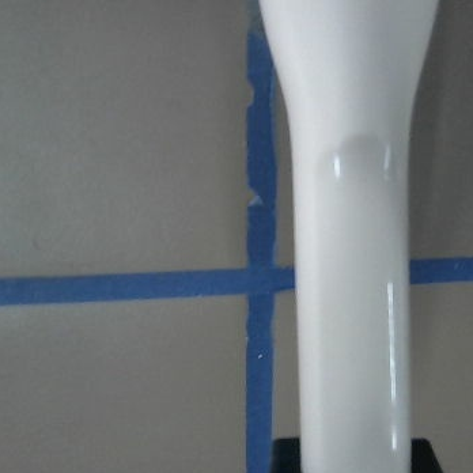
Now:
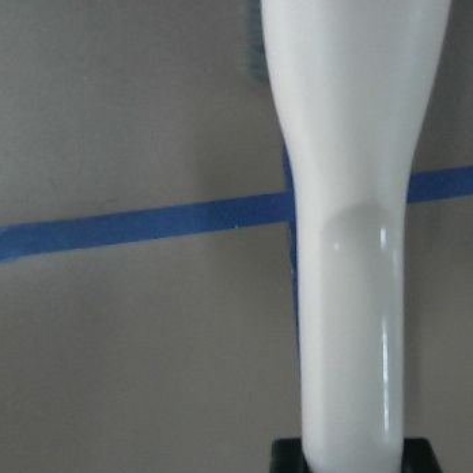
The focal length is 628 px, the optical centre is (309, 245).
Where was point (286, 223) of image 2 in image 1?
[246, 295]
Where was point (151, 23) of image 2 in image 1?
[140, 114]
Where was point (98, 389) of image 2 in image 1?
[58, 432]
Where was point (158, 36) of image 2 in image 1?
[145, 125]
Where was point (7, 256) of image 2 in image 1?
out of view
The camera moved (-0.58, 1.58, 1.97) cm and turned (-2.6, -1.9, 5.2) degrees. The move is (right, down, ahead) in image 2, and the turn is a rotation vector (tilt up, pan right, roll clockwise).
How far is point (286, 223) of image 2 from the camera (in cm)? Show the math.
Match in image 1: (246, 295)
Lens distortion: small
Without the rotation = (246, 295) rotated by (2.6, 1.9, -5.2) degrees = (271, 271)
Disparity in y = 271 - 223 = 48 px
Pixels from centre = 271 - 245 = 26 px
Depth = (focal length * move down - pixels from centre * move ahead) / disparity = (628 * 1.58 - 26 * 1.97) / 48 = (992.24 - 51.22) / 48 = 941.02 / 48 = 19.6 cm
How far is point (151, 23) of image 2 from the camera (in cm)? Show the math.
Match in image 1: (140, 114)
Lens distortion: small
Without the rotation = (140, 114) rotated by (2.6, 1.9, -5.2) degrees = (148, 100)
Disparity in y = 100 - 23 = 77 px
Pixels from centre = 100 - 245 = -145 px
Depth = (focal length * move down - pixels from centre * move ahead) / disparity = (628 * 1.58 - (-145) * 1.97) / 77 = (992.24 - (-285.65)) / 77 = 1277.89 / 77 = 16.6 cm
